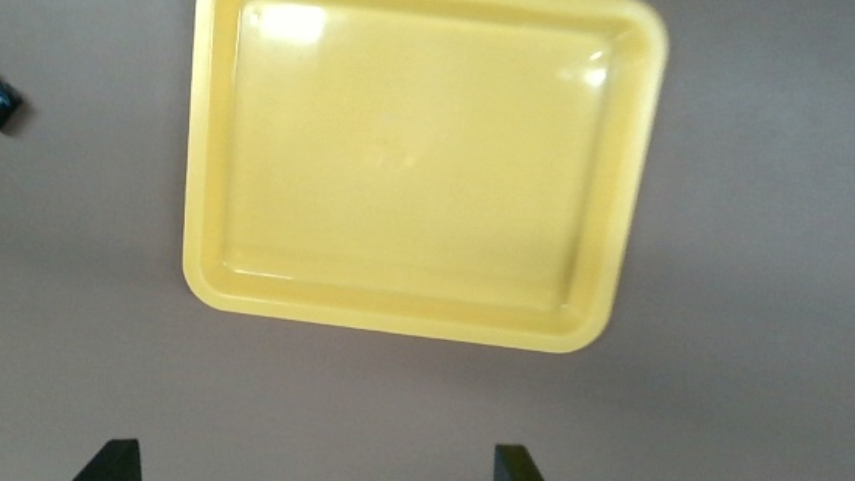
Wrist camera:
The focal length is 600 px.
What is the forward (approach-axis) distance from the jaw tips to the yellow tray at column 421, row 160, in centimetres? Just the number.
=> 31.8
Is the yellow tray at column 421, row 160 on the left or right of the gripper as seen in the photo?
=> right
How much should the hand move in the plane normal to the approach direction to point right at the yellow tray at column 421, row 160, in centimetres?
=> 6.0 right, then 8.4 up
